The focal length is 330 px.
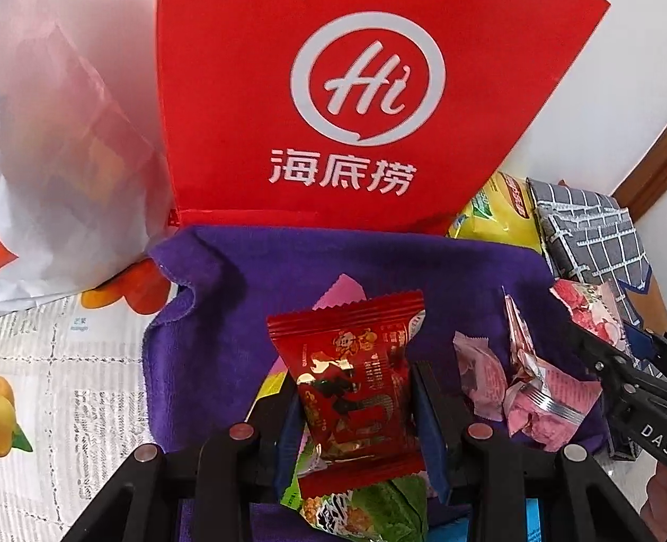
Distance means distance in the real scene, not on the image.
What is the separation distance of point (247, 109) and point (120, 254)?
0.14 meters

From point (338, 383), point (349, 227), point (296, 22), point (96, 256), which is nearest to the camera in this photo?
point (338, 383)

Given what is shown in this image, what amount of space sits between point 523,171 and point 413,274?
0.25m

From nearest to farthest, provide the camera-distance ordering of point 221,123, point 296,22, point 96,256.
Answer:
1. point 296,22
2. point 221,123
3. point 96,256

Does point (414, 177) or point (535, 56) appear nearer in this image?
point (535, 56)

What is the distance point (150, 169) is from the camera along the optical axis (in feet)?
0.69

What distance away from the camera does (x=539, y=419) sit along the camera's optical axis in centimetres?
17.3

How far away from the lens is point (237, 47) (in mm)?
125

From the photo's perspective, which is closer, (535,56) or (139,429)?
(535,56)

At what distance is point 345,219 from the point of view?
239 millimetres

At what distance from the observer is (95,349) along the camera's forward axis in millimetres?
183

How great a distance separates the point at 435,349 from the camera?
239 mm

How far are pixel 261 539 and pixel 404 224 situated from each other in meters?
0.23

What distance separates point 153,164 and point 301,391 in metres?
0.21

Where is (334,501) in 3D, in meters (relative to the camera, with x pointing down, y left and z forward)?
(0.104, 0.002, 0.121)

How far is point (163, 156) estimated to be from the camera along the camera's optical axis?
235 mm

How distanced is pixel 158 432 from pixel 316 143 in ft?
0.61

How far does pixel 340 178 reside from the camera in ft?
0.68

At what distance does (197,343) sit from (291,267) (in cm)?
9.4

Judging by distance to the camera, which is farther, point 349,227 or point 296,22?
point 349,227

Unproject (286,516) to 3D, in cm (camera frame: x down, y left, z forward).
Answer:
(13.3, 2.9, 14.0)

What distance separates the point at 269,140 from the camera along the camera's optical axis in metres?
0.18

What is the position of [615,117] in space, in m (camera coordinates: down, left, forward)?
(-0.228, -0.389, 0.290)
